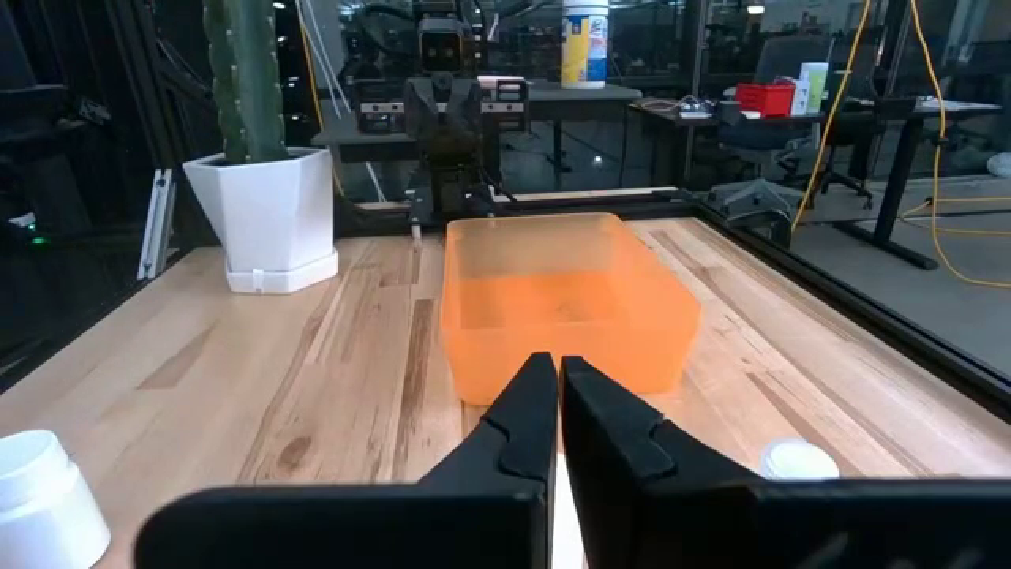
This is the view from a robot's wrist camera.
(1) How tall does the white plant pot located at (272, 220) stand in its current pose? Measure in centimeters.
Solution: I'd say 13.5 centimeters.
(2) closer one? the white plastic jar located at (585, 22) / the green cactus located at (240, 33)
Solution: The green cactus, I think.
